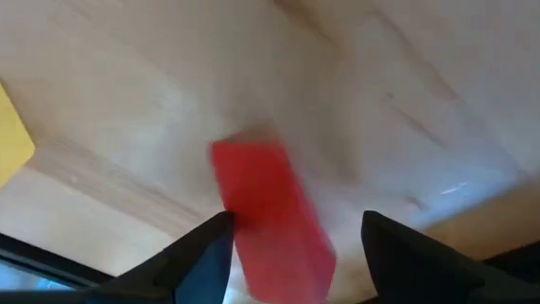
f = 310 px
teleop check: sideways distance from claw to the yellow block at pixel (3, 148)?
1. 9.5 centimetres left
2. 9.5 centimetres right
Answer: 1
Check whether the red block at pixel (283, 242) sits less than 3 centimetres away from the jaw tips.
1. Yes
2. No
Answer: 1
